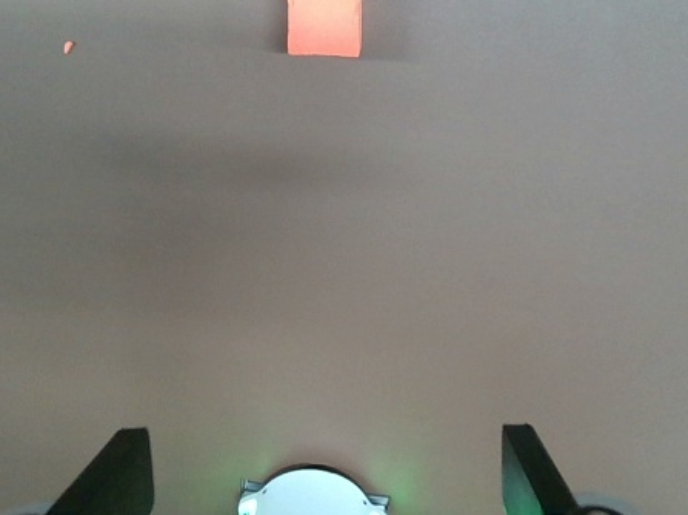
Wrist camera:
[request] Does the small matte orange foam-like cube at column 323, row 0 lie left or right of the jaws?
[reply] Left, judging by the image.
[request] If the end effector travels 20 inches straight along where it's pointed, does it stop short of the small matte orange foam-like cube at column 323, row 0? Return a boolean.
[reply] False
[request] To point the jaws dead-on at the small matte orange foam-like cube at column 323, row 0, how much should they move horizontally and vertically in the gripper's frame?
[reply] Move 0.8 inches left and 7.7 inches up.
